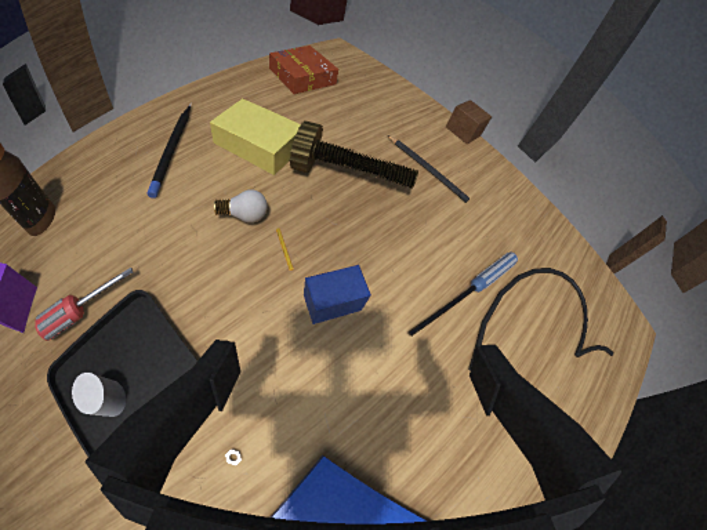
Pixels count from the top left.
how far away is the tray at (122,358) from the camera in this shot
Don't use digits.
eight inches
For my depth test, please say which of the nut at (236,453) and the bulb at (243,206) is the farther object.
the bulb
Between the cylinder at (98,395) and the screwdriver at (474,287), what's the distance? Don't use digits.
twelve inches
